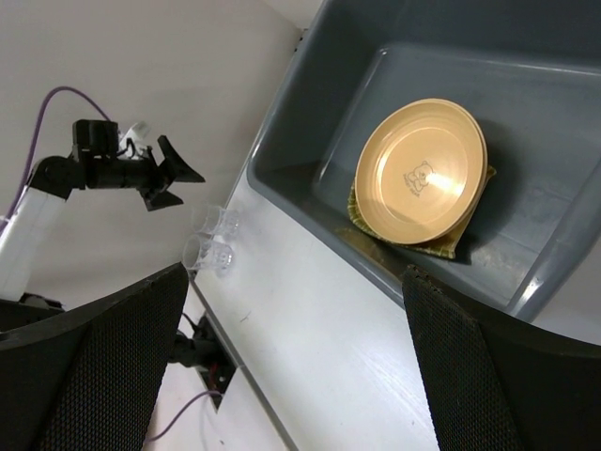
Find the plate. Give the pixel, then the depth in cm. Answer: (423, 168), 51.6 cm
